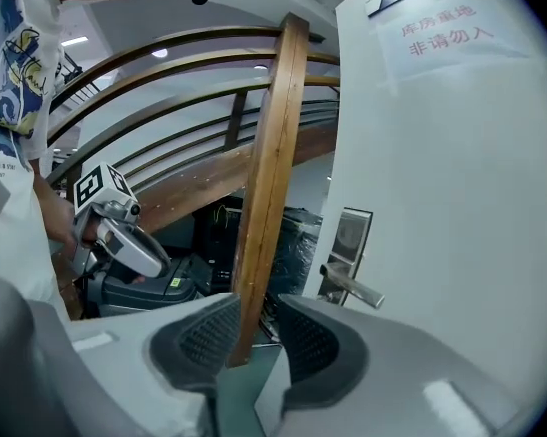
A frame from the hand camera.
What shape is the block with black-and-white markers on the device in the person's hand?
Roughly a cube
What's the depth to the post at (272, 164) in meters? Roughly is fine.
0.6 m.
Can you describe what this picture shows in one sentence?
A wide-angle view past a gripper's dark jaws shows a wooden staircase railing, a white door with a red-lettered sign, and a person holding a device with a black-and-white marker on it.
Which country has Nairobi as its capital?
Kenya
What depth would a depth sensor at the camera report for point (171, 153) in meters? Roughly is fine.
1.5 m.
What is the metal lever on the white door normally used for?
Opening the door
